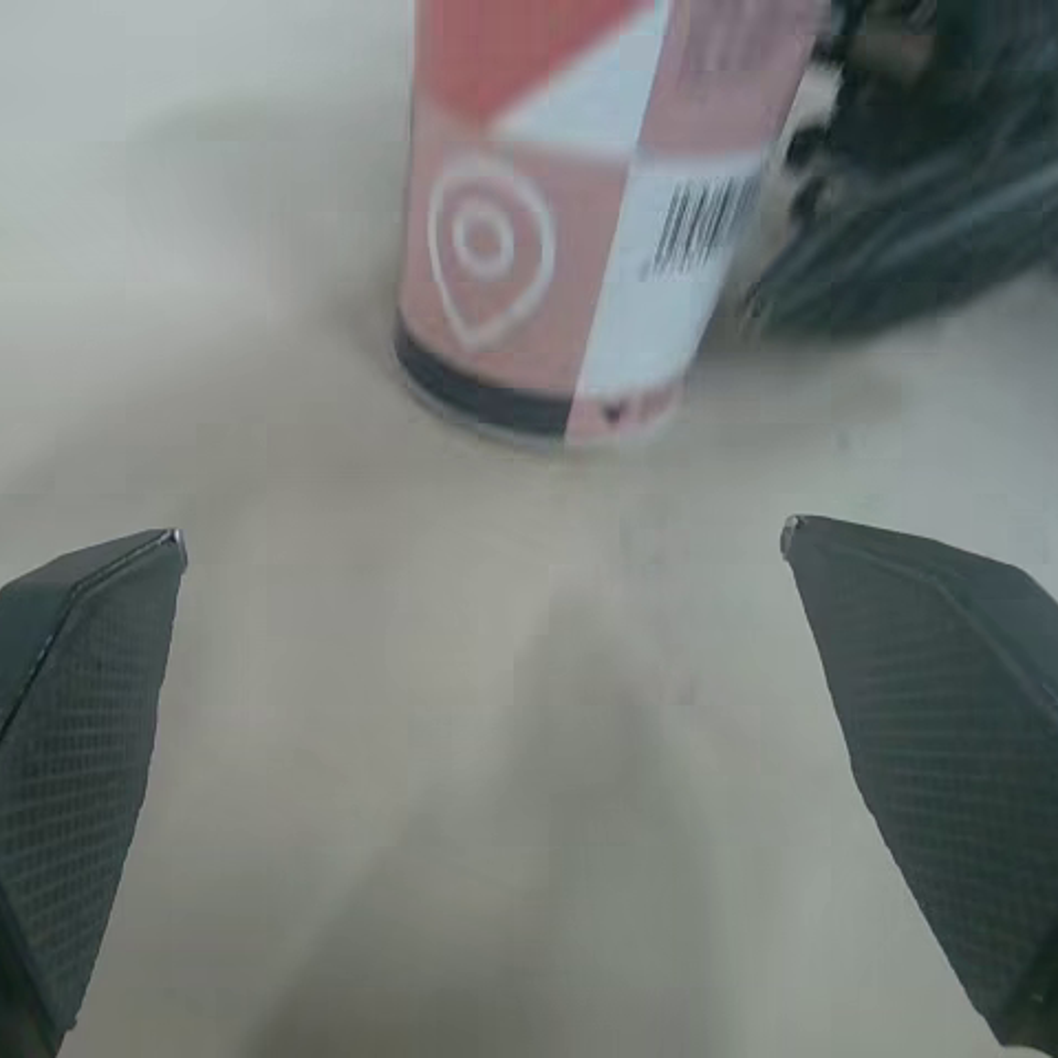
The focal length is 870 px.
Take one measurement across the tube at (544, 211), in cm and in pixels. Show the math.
True size: about 6.2 cm
Edges: (407, 203), (755, 224)
Size in pixels = sqrt((755 - 407)^2 + (224 - 203)^2) = 349 px
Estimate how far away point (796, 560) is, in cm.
10.0
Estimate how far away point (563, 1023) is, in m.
0.102
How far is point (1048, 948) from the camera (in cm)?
6.1
